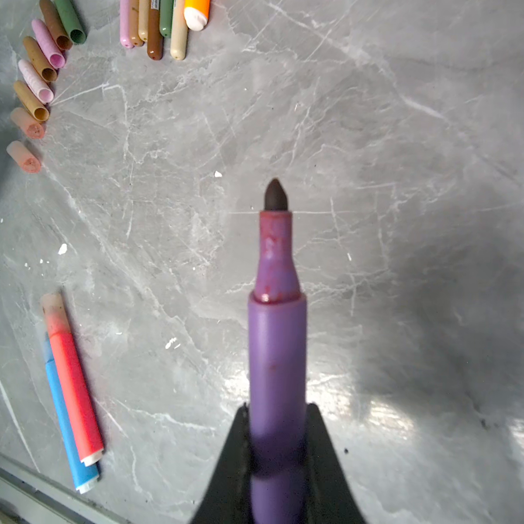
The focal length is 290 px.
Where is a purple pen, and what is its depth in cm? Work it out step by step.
Location: (276, 299)
Edges: (249, 351), (305, 351)
Apparent span = 305 - 249 = 56 px
True span ~ 1.3 cm
Depth = focal length * true span / apparent span = 290 * 1.3 / 56 = 6.7 cm
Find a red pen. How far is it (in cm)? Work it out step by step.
Location: (70, 372)
Edges: (49, 293), (94, 463)
Apparent span = sqrt((94 - 49)**2 + (463 - 293)**2) = 176 px
True span ~ 14.0 cm
Depth = focal length * true span / apparent span = 290 * 14.0 / 176 = 23.1 cm
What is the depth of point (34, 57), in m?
0.280
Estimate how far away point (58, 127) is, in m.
0.278
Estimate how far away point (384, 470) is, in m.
0.142
